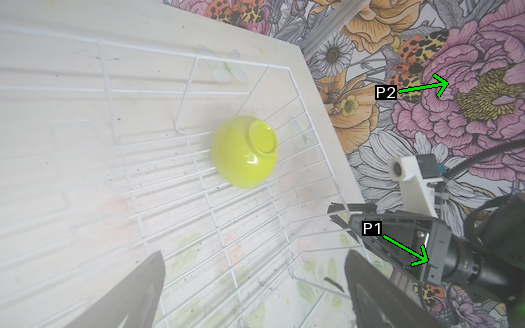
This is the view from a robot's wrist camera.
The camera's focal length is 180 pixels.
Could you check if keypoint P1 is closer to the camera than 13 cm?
No.
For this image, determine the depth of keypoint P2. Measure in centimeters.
44.1 cm.
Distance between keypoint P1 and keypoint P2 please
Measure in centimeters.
46.2 cm.
